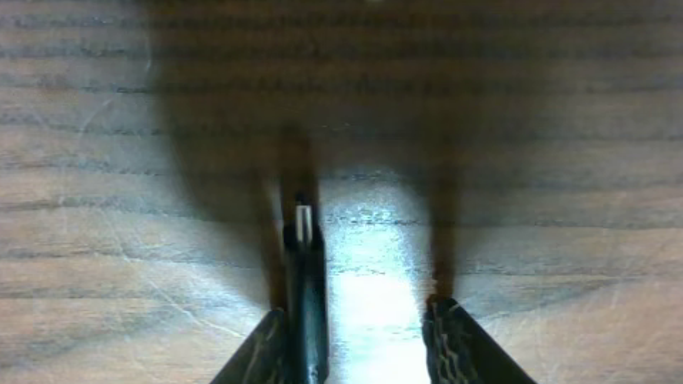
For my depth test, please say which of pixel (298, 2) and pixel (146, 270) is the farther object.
Pixel (146, 270)
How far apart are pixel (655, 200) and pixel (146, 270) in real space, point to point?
Approximately 9.5 centimetres
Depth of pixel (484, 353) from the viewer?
Approximately 7.4 centimetres
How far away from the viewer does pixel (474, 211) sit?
Approximately 8.3 centimetres
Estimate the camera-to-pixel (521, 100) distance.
Approximately 7.1 centimetres
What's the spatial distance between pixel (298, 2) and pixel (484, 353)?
Approximately 6.0 centimetres
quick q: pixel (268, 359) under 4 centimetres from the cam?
No
